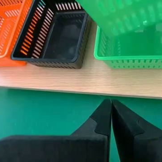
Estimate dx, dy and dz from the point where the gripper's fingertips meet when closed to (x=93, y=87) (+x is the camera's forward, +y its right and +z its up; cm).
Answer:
(12.6, -0.2, 1.0)

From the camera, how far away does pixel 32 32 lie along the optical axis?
26.5 centimetres

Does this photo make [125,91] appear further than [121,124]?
Yes

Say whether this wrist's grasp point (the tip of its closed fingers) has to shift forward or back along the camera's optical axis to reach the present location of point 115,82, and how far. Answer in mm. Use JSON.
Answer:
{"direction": "forward", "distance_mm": 116}

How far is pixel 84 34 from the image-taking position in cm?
23.5

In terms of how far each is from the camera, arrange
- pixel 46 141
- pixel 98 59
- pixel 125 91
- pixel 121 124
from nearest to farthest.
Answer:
1. pixel 46 141
2. pixel 121 124
3. pixel 98 59
4. pixel 125 91

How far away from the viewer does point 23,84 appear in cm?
28.2

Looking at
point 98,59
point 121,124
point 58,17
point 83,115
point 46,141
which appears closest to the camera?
point 46,141

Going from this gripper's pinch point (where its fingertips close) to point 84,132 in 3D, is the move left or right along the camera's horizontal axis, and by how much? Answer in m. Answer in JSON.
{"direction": "left", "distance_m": 0.021}

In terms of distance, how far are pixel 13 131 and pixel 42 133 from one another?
0.064 meters

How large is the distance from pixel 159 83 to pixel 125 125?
16.4cm

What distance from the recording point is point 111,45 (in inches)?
9.01

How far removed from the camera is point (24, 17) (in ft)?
0.897

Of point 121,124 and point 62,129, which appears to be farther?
point 62,129

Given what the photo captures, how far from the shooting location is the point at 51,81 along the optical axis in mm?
263

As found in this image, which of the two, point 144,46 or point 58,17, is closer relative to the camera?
point 144,46

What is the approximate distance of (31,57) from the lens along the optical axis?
10.41 inches

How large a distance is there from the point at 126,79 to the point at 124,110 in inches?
5.71

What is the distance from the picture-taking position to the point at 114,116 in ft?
0.283

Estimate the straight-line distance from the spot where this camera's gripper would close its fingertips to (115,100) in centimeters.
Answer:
0.9

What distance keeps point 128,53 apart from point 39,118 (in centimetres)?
20.5

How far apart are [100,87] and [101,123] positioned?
163mm

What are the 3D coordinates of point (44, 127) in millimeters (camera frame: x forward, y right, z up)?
(283, -67, -88)

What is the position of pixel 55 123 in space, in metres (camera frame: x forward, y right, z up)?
(0.278, -0.047, -0.079)

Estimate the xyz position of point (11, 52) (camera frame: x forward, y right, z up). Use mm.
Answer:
(236, -105, 43)

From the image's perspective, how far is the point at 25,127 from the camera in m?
0.297

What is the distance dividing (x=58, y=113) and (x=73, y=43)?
13.5cm
